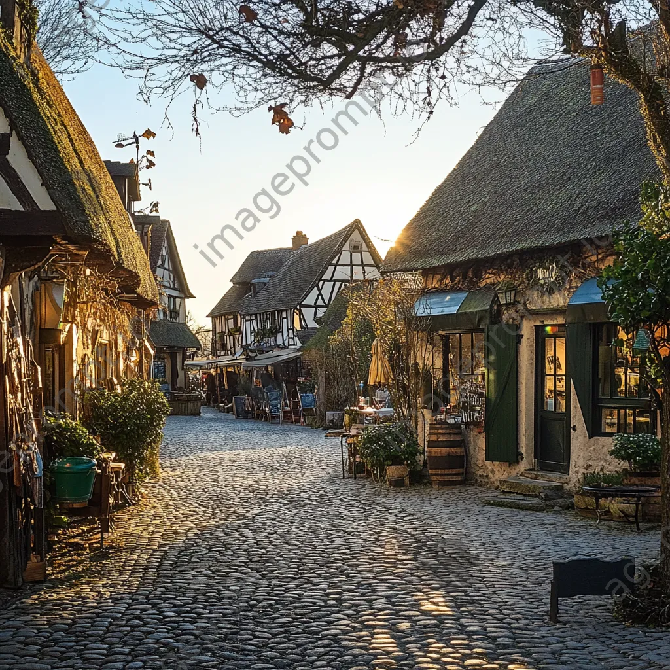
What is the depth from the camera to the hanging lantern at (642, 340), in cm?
867.2
